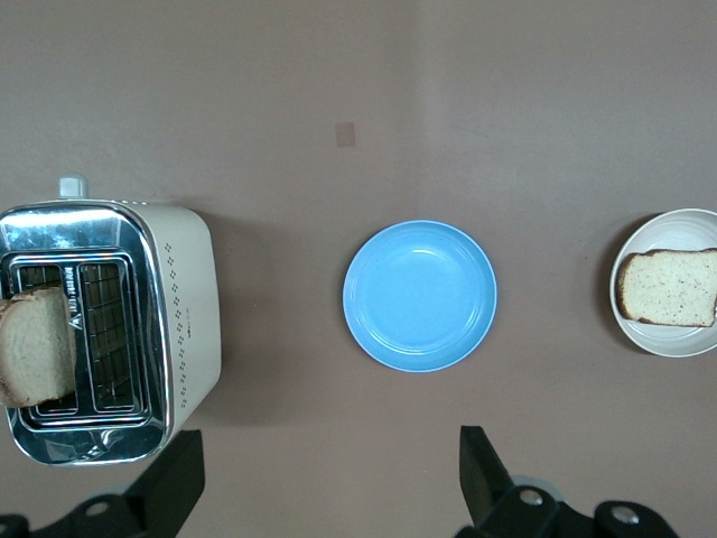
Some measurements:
* **the toaster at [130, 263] lateral position vs fingertips:** Left: 20 cm.
* **tool-frame move to the blue plate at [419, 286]:** Right: 9 cm, up: 1 cm, forward: 41 cm.
